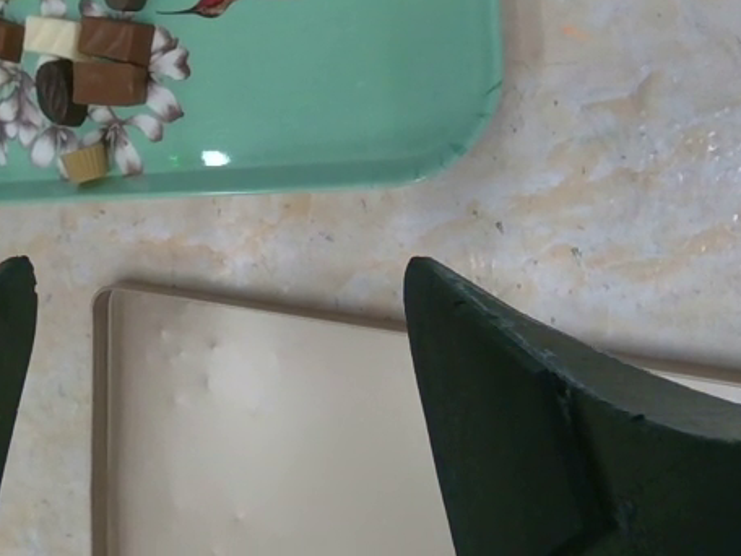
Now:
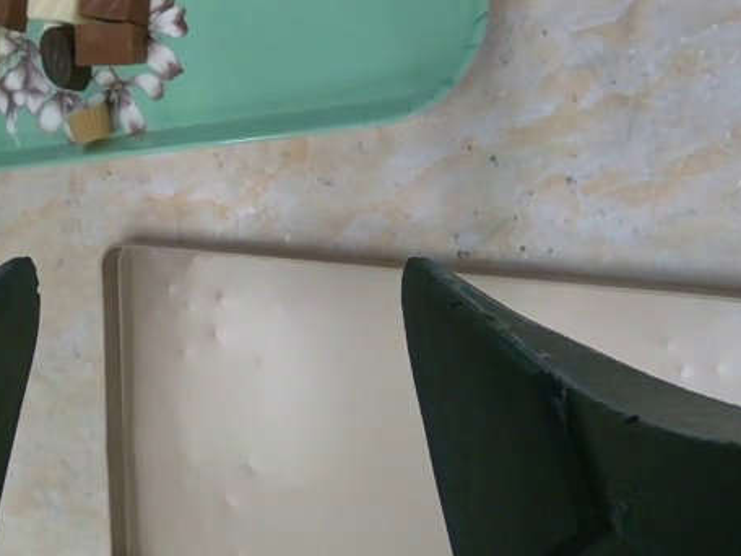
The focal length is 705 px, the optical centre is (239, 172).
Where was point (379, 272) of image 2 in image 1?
[377, 332]
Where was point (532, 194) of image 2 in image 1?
[536, 263]
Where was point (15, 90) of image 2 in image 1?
[7, 121]
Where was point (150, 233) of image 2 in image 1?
[143, 276]
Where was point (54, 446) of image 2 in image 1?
[35, 484]
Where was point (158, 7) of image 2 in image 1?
[160, 47]
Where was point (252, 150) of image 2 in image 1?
[252, 199]
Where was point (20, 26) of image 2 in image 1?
[14, 57]
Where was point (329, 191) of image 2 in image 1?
[329, 245]
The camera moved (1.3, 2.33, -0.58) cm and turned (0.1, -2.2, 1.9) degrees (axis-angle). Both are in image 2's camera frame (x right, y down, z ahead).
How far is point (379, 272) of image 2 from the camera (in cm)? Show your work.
Match in image 1: (377, 332)
Lens distortion: small
Corrected for the turn = (377, 332) rotated by (-0.1, 2.2, -1.9) degrees = (411, 329)
Shift in y = 329 - 272 = 57 px
Pixels from centre = 329 - 172 = 157 px
Depth = (focal length * move down - pixels from centre * move ahead) / shift = (705 * 2.33 - 157 * (-0.58)) / 57 = (1642.65 - (-91.06)) / 57 = 1733.71 / 57 = 30.4 cm
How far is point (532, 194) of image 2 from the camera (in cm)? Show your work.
Match in image 1: (536, 263)
Lens distortion: small
Corrected for the turn = (536, 263) rotated by (-0.1, 2.2, -1.9) degrees = (571, 255)
Shift in y = 255 - 194 = 61 px
Pixels from centre = 255 - 172 = 83 px
Depth = (focal length * move down - pixels from centre * move ahead) / shift = (705 * 2.33 - 83 * (-0.58)) / 61 = (1642.65 - (-48.14)) / 61 = 1690.79 / 61 = 27.7 cm
